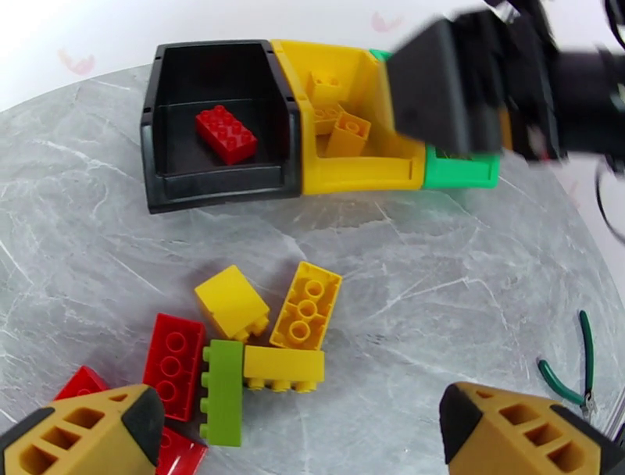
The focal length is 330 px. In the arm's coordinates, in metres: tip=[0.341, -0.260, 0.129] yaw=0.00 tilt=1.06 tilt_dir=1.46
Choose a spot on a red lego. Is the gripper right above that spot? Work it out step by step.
Red lego: at (235, 144)
Spot straight below the gripper: (268, 418)
Offset right in the image ≈ -0.044 m
Offset up in the image ≈ 0.219 m
Image right, in the arm's axes = (cos(yaw), sin(yaw)) = (cos(0.00), sin(0.00)) = (1.000, 0.000)
Image up, in the arm's axes = (-sin(yaw), cos(yaw)) = (0.000, 1.000)
Move = offset right × image right + offset up × image up = -0.044 × (1.000, 0.000) + 0.219 × (0.000, 1.000) = (-0.044, 0.219) m
Goal = tip + move = (0.341, -0.260) + (-0.044, 0.219) = (0.297, -0.041) m
Distance to move = √((-0.044)² + 0.219²) = 0.223 m
Lined up (within 0.02 m)? 0.223 ≥ 0.02, so no
